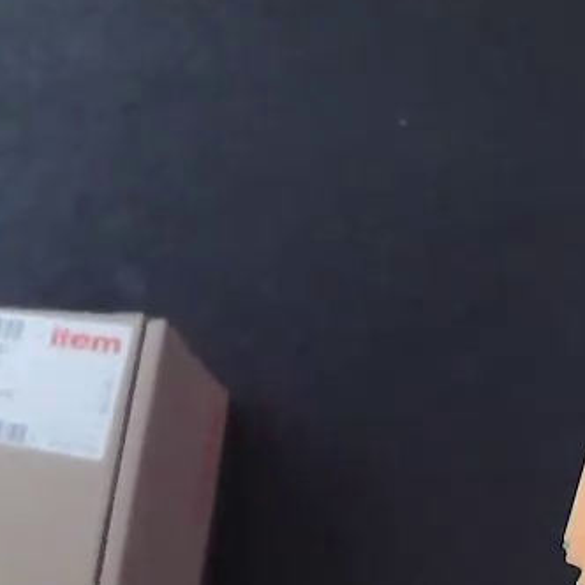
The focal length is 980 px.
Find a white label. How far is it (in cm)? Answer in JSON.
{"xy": [27, 379], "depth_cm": 31.8}
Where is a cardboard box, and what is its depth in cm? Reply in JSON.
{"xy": [39, 448], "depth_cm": 30.7}
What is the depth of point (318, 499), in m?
0.371
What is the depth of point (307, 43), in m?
0.455
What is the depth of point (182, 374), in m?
0.333
